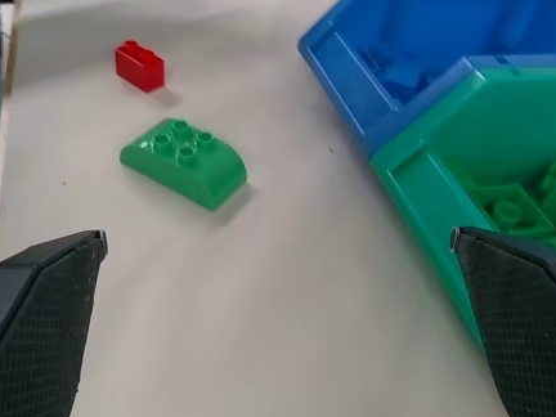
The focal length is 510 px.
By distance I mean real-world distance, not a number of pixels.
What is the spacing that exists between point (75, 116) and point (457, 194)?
8.48 inches

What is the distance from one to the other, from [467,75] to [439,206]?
0.062 meters

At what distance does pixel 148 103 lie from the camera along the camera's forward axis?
31.3 centimetres

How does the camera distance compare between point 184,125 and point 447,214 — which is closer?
point 447,214

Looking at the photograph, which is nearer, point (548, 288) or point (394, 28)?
point (548, 288)

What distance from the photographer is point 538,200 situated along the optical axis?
26.3 cm

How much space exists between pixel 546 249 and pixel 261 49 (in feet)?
1.079

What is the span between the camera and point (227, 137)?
300mm

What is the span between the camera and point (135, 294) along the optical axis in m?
0.216

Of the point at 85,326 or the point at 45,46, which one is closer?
the point at 85,326

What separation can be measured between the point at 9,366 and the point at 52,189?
0.210 metres

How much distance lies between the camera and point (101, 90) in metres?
0.317

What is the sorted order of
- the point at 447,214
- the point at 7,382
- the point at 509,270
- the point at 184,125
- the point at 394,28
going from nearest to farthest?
the point at 7,382 → the point at 509,270 → the point at 447,214 → the point at 184,125 → the point at 394,28

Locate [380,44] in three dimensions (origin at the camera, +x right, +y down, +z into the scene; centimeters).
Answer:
(6.8, -10.9, 34.0)

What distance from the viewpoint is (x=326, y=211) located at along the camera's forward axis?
0.266 metres

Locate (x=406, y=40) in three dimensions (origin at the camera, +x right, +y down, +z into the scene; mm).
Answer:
(86, -113, 344)

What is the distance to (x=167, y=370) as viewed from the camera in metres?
0.194

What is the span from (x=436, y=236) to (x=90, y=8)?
324mm

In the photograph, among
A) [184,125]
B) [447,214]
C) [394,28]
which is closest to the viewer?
[447,214]

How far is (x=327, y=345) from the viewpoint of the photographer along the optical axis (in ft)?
0.692

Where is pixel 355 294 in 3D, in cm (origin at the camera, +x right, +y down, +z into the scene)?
(3.5, 3.8, 23.1)

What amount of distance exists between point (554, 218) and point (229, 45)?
0.810 ft

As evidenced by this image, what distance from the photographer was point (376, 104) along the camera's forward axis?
0.882 ft
